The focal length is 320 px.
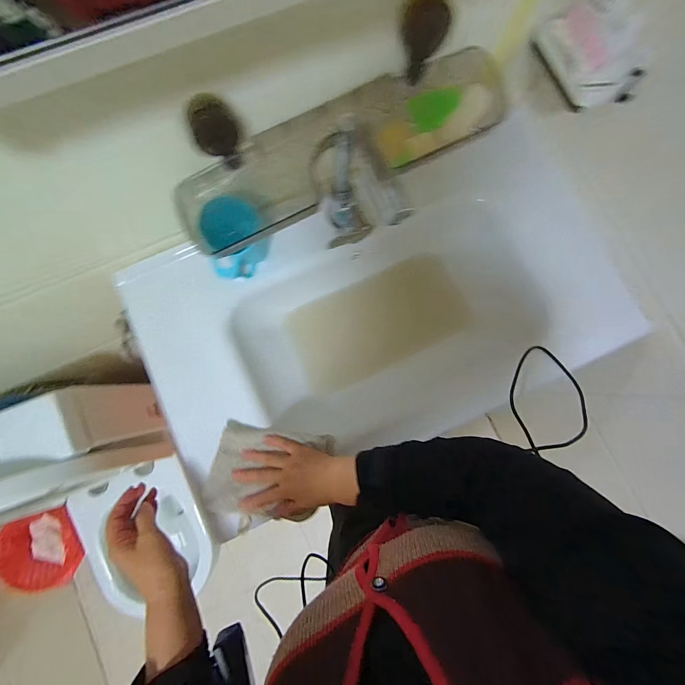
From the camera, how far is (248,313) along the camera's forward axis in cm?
57.2

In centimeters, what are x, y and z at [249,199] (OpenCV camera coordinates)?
(-14.4, -22.1, 48.9)

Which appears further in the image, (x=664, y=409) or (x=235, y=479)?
(x=664, y=409)

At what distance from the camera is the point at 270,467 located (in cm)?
48.6

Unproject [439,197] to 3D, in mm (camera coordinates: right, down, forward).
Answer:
(196, -291, 639)

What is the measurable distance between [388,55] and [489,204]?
343mm

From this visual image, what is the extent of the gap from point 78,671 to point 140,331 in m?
1.497

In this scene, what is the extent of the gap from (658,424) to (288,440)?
74.4cm

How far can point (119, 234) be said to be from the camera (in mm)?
1101

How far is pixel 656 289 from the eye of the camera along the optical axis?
530mm

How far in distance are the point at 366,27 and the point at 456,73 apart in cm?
14.4

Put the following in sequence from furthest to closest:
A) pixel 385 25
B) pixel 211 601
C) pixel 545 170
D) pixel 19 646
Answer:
pixel 19 646
pixel 211 601
pixel 545 170
pixel 385 25

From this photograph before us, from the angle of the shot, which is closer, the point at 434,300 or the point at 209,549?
the point at 434,300

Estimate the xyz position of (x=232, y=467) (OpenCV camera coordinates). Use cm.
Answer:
(-17.0, 19.3, 49.2)

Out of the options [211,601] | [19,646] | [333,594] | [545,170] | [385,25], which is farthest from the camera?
[19,646]

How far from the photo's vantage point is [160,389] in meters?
0.517

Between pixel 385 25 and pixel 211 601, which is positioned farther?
pixel 211 601

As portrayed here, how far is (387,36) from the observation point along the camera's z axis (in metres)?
0.361

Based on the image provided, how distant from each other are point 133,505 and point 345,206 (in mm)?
532

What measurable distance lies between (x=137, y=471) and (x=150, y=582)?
27.04 inches

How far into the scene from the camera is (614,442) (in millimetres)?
747

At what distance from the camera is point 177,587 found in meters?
0.372

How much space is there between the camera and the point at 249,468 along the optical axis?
491mm
